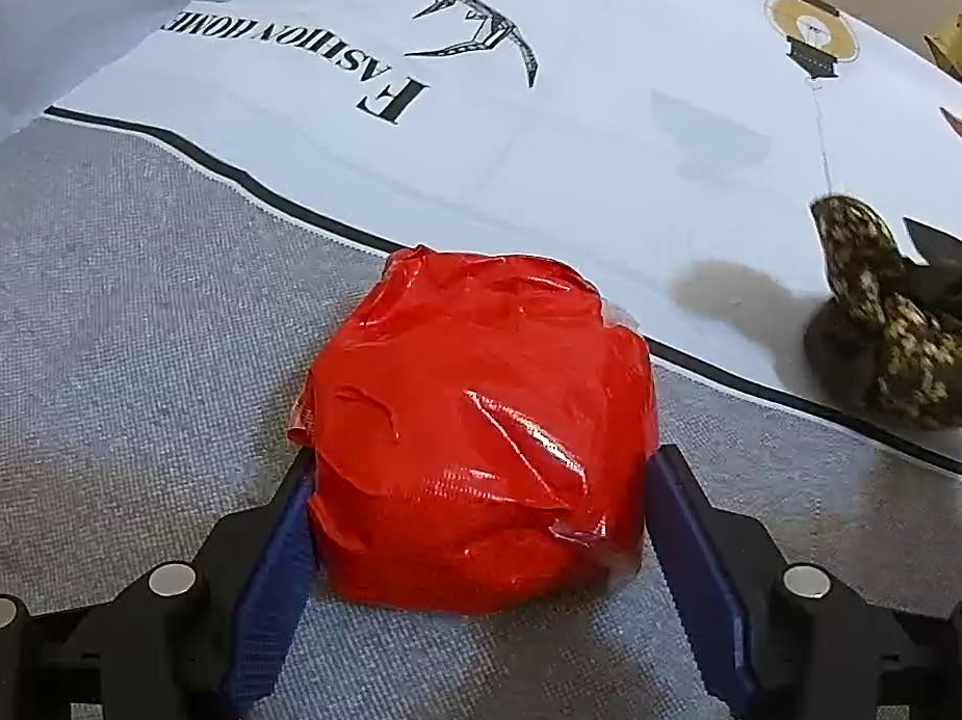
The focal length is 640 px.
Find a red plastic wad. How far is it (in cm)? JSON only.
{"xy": [476, 431], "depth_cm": 10.3}
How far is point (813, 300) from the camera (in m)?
0.192
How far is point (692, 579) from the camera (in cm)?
8.7
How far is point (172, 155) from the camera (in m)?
0.180
